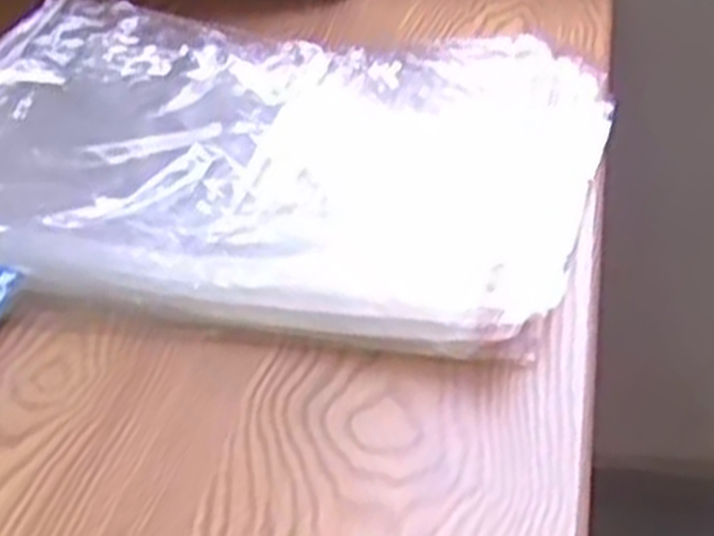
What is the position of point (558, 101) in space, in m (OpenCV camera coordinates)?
(0.138, -0.114, 0.796)

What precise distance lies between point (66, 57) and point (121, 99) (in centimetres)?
4.6

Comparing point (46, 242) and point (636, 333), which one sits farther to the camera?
point (636, 333)

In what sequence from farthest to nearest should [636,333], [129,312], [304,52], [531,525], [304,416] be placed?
[636,333], [304,52], [129,312], [304,416], [531,525]

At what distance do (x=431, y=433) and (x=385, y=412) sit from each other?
28mm

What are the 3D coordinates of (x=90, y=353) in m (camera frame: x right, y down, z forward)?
(-0.141, 0.045, 0.634)

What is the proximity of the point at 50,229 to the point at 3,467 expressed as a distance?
155mm

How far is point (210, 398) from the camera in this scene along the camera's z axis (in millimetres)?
600

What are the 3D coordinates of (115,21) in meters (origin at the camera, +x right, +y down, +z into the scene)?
(-0.179, -0.183, 0.879)

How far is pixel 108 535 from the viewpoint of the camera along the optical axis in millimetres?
525

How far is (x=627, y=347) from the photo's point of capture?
1464mm

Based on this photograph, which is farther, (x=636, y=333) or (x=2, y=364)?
(x=636, y=333)

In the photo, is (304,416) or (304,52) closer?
(304,416)

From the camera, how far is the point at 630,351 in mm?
1469

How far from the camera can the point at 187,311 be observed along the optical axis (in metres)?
0.651

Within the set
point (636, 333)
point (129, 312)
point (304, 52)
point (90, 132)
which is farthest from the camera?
point (636, 333)

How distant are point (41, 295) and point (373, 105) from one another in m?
0.268

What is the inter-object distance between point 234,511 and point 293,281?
0.504 ft

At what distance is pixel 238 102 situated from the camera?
2.710 feet

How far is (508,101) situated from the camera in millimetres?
812

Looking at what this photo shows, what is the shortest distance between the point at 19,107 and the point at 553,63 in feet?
1.173

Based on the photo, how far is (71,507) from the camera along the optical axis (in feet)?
1.770

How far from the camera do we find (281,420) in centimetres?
58.1
